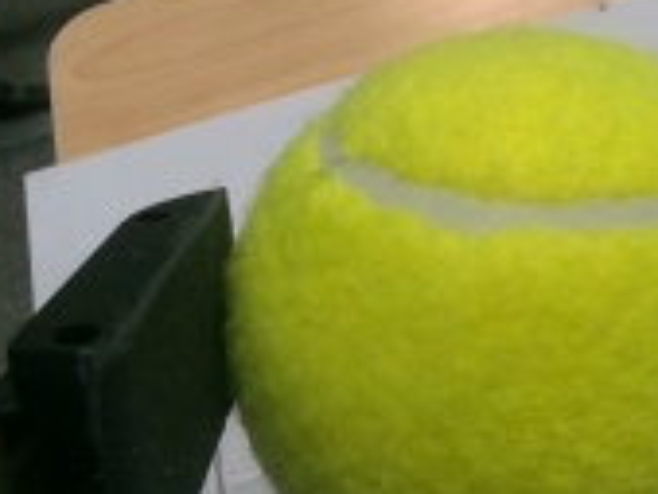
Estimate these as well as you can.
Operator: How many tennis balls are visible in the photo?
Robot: One tennis ball
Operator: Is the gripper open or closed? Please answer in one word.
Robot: Open
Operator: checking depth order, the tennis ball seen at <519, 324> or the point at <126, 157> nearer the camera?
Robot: tennis ball seen at <519, 324>
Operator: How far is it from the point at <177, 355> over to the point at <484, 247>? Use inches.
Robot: 1.4
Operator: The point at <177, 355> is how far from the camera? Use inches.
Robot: 3.3
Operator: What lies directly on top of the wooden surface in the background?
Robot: A white sheet or board
